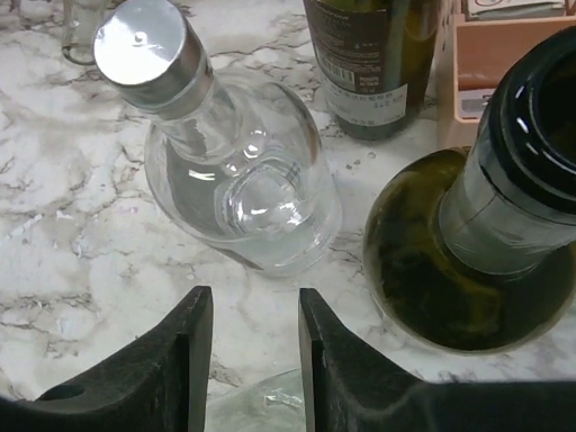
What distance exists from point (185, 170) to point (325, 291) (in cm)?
17.4

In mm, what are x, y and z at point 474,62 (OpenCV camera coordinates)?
(123, -101, 329)

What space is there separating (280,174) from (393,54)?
95mm

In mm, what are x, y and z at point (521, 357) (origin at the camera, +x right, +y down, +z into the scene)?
(156, 95, 325)

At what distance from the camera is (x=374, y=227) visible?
180 mm

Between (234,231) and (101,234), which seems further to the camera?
(101,234)

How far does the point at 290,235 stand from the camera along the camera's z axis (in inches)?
10.26

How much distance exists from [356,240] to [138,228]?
17.6cm

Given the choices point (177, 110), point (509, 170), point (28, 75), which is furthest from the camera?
point (28, 75)

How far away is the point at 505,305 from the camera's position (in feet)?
0.495

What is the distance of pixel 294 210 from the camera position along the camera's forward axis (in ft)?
0.797

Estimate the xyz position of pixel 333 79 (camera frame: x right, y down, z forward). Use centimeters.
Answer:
(2.7, -8.2, 29.9)

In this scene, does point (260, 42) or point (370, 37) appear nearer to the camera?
point (370, 37)

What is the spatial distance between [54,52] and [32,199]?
0.143 m

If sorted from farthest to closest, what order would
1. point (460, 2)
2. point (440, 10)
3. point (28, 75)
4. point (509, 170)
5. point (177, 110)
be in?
point (28, 75), point (460, 2), point (440, 10), point (177, 110), point (509, 170)

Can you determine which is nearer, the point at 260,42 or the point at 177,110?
the point at 177,110

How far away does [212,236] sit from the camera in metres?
0.242

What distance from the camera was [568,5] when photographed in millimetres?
313

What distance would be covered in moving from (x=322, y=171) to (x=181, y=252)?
0.166 m

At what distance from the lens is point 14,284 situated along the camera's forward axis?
40.5cm

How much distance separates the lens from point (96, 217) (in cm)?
40.6

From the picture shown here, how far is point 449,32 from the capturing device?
0.316 metres

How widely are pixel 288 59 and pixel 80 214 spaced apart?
8.61 inches
